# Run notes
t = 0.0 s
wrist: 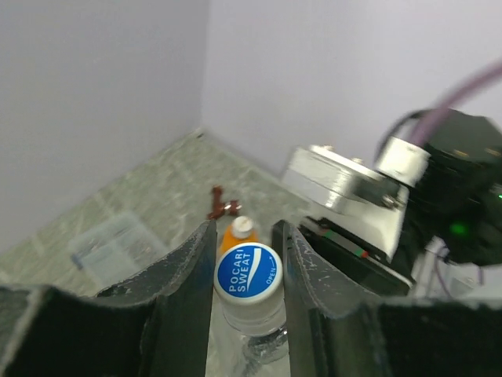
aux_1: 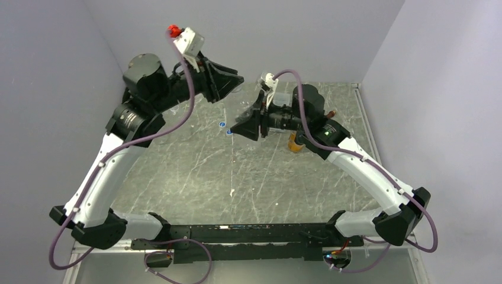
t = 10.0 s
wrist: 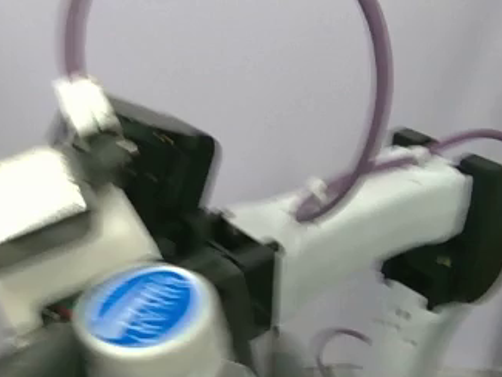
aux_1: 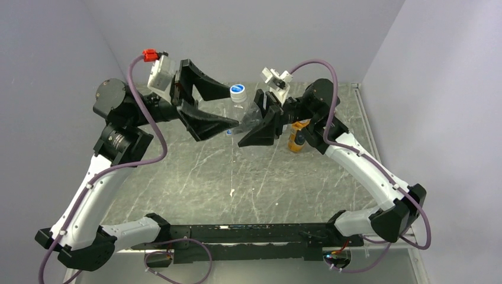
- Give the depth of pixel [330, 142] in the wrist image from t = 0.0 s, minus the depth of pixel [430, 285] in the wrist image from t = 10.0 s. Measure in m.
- 0.299 m
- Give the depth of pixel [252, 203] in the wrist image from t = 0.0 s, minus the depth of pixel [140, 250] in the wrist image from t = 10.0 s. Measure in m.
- 0.616 m
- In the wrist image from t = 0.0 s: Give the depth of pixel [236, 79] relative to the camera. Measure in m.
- 0.877 m
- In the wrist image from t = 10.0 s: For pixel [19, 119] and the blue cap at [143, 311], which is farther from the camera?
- pixel [19, 119]
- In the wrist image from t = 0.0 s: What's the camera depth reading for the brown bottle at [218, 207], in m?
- 0.806 m
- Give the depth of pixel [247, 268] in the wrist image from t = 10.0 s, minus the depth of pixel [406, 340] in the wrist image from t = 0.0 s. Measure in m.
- 0.320 m
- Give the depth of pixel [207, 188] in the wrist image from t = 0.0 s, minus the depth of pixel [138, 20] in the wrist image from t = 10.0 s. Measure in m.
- 0.129 m
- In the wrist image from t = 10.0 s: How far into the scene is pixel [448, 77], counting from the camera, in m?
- 0.794 m
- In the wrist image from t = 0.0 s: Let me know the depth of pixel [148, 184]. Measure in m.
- 0.843 m
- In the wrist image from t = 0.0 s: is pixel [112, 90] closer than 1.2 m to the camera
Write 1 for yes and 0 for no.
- 1
